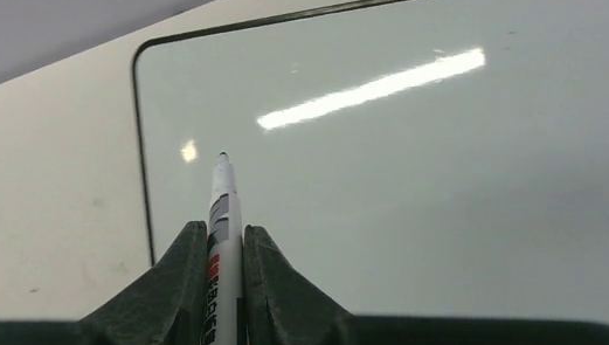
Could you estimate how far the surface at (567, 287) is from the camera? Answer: 36.1 cm, roughly.
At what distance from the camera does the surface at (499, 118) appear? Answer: About 36.0 cm.
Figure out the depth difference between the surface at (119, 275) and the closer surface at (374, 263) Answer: About 15.0 cm further away.
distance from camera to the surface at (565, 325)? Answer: Somewhere near 3.6 cm.
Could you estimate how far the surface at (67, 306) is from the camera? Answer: 54.8 cm.
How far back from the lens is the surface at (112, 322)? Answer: I'd say 7.4 cm.
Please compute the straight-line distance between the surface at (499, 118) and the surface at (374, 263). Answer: Looks like 13.6 cm.
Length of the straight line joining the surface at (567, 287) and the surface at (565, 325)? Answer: 36.7 cm or so.
